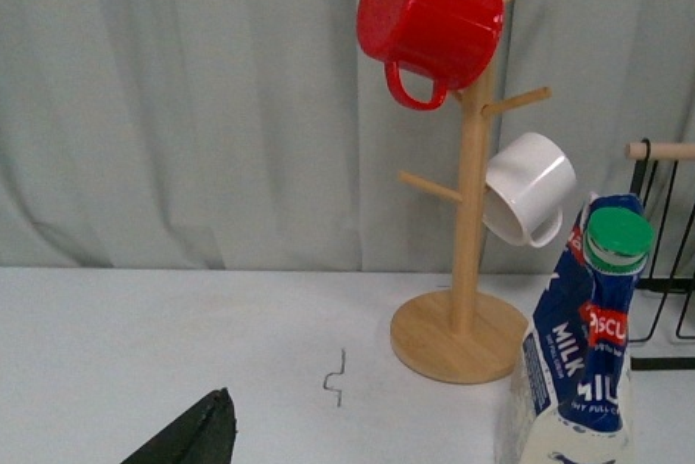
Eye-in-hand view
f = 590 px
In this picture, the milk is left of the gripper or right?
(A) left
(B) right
B
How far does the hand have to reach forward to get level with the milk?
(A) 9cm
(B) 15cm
B
